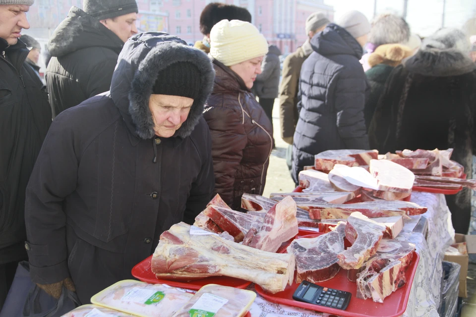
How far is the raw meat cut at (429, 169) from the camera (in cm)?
291.6
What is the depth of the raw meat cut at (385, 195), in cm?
237.9
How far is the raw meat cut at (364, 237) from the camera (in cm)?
169.3
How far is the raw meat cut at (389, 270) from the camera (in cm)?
154.3
